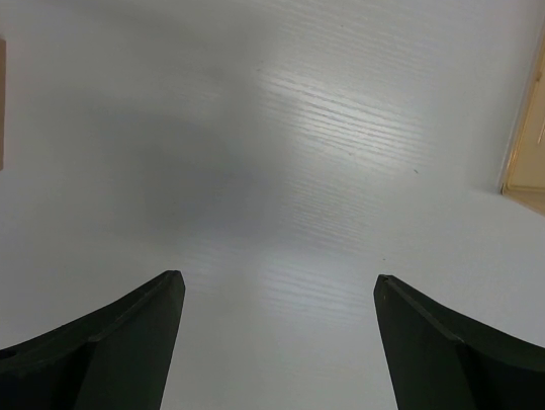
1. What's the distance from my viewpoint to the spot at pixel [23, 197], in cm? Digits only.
25.1
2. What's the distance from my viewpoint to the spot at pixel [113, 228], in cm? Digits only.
26.1
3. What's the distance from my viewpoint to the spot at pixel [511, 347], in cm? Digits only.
7.6
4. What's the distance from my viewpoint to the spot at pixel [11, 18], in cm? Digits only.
22.4
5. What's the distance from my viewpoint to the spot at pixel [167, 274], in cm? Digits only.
13.9
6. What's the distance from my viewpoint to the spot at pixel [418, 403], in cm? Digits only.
9.9
